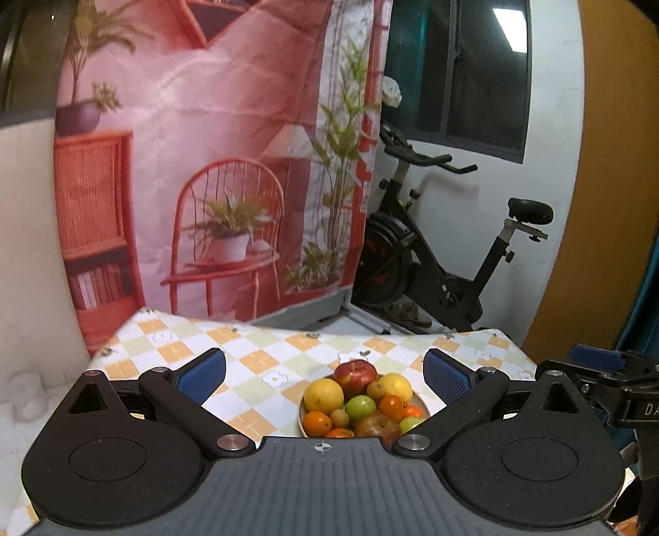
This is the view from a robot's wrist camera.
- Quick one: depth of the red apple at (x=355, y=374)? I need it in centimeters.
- 43.8 centimeters from the camera.
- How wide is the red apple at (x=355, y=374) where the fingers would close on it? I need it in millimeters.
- About 60 millimeters, judging by the image.
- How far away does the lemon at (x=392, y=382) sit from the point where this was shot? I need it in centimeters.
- Roughly 43.2 centimeters from the viewpoint.
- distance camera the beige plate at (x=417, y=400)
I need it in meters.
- 0.439 meters, roughly.
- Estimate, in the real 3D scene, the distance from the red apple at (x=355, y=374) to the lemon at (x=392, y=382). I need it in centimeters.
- Estimated: 5.6 centimeters.
